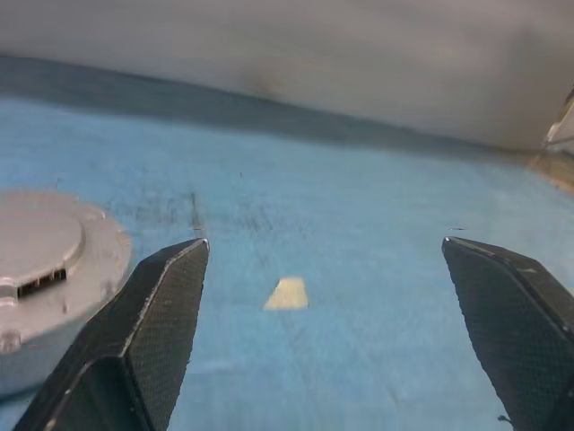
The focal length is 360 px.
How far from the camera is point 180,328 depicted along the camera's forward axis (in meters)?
0.08

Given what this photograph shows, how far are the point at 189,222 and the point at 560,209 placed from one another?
0.56 meters

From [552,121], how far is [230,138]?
851 millimetres

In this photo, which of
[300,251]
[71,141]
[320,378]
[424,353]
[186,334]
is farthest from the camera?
[71,141]

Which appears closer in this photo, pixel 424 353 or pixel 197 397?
pixel 197 397

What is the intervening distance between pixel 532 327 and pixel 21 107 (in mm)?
451

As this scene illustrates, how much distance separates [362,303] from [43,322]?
166 millimetres

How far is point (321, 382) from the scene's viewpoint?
16.4 centimetres

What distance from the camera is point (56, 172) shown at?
0.27m

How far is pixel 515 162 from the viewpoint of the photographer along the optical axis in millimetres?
760

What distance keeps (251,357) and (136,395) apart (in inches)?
4.34

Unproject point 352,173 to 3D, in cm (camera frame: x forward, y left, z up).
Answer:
(41.5, -7.6, 5.0)

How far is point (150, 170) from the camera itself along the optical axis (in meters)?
0.30

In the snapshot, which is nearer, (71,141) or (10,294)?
(10,294)

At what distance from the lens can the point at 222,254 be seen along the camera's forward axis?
0.23 meters

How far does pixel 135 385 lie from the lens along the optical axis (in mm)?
61

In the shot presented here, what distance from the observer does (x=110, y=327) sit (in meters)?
0.06

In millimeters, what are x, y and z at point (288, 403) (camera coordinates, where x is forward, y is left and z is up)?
(151, 0, -80)

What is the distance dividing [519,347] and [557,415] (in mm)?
12

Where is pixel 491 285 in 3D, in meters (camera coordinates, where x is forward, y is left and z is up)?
(0.082, -0.048, -0.016)

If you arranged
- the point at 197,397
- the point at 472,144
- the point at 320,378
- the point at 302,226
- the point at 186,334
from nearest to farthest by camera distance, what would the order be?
the point at 186,334
the point at 197,397
the point at 320,378
the point at 302,226
the point at 472,144

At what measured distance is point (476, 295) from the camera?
0.09 metres

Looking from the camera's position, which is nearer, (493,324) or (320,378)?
(493,324)
